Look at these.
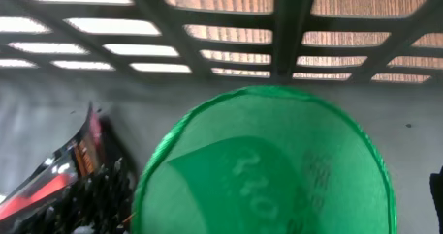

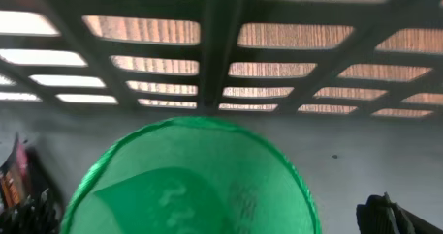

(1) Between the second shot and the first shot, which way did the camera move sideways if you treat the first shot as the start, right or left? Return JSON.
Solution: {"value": "right"}
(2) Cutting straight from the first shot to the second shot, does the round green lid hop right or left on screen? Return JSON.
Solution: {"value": "left"}
